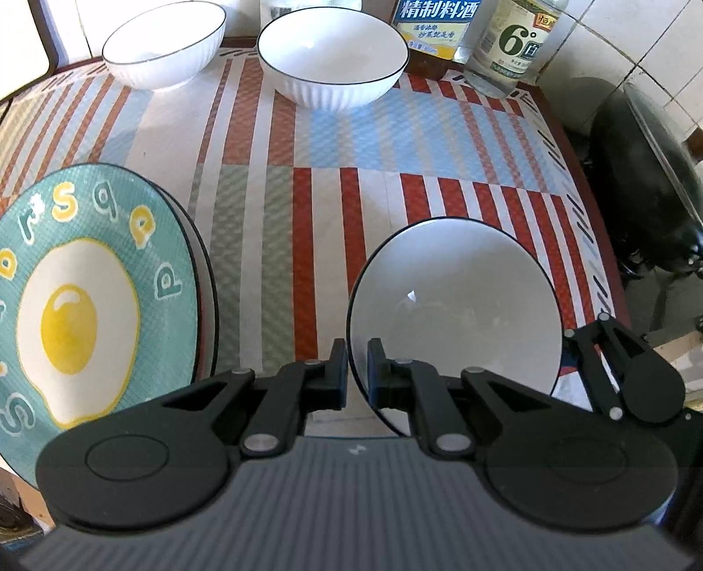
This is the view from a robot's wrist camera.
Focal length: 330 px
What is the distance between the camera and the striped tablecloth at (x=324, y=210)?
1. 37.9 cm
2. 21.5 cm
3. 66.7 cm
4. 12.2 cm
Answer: 2.
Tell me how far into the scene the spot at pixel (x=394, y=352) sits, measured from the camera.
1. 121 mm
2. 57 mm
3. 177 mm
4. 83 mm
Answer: 3.
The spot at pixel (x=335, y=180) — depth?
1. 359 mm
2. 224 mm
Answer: 2.
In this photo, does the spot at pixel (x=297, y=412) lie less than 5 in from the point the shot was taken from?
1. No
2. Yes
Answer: 2.
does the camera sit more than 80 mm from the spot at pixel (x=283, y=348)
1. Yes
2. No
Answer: 1.
